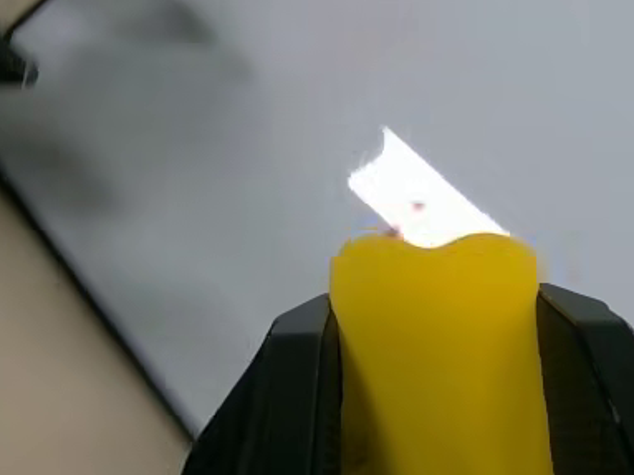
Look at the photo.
the surface at column 547, row 297 distance to camera - 9.0 centimeters
the surface at column 509, row 263 camera range - 9.5 centimeters
deeper object, the surface at column 176, row 404 vs the surface at column 401, row 383 - The surface at column 176, row 404
the surface at column 320, row 374 depth value - 7.8 centimeters
measured distance the surface at column 320, row 374 to the surface at column 401, row 383 - 1.7 centimeters
the surface at column 176, row 404 distance from the surface at column 434, row 355 - 10.7 centimeters
the surface at column 434, row 355 z-depth - 9.1 centimeters
